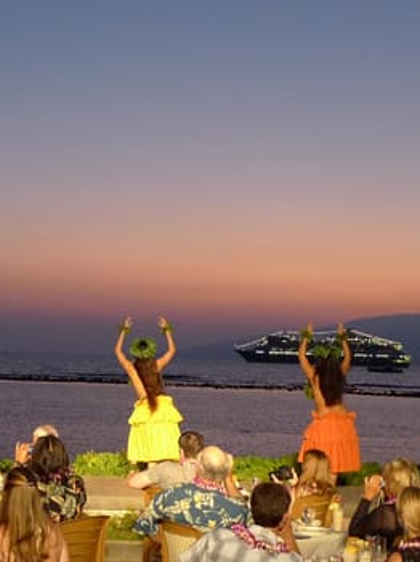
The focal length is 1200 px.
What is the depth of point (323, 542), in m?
7.887
